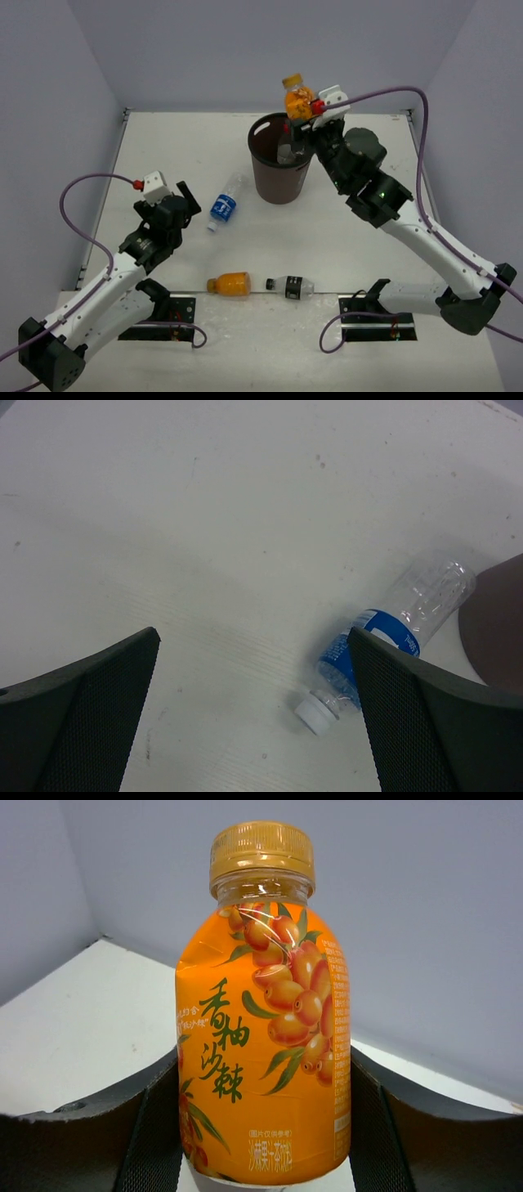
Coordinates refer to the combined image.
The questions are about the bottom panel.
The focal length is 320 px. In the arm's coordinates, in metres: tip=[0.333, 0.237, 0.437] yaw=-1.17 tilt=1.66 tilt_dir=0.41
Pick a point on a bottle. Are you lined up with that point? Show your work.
Bottle: pixel (261, 1020)
Where the gripper would land if lowered vertically: (264, 1039)
Offset right in the image: about -0.006 m
Offset up in the image: about -0.034 m (measured in the arm's xy plane; from this camera angle, the point appears above the landing spot)
Image right, in the arm's axes = (cos(yaw), sin(yaw)) = (cos(-1.17), sin(-1.17)) = (0.390, -0.921)
Image up, in the arm's axes = (-sin(yaw), cos(yaw)) = (0.921, 0.390)
Move = offset right * image right + offset up * image up = -0.006 * (0.390, -0.921) + (-0.034) * (0.921, 0.390) = (-0.034, -0.008) m
Target = tip + move = (0.333, 0.237) + (-0.034, -0.008) = (0.299, 0.229) m
Distance to move = sqrt((-0.034)^2 + (-0.008)^2) = 0.035 m
Lined up (within 0.02 m)? 0.035 >= 0.02, so no
